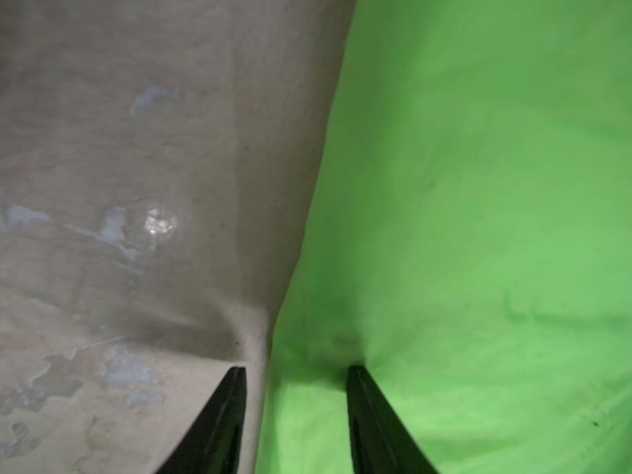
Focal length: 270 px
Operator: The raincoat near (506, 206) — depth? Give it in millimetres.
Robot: Approximately 80mm.
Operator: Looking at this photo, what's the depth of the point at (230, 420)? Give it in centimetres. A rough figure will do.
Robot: Approximately 8cm.
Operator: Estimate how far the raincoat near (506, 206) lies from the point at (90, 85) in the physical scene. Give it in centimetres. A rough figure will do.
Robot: Approximately 11cm.
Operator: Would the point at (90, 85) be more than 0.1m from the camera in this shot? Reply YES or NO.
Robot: NO.
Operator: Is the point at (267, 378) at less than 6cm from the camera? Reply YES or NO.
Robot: NO.
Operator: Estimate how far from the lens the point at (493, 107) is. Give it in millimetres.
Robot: Approximately 70mm.
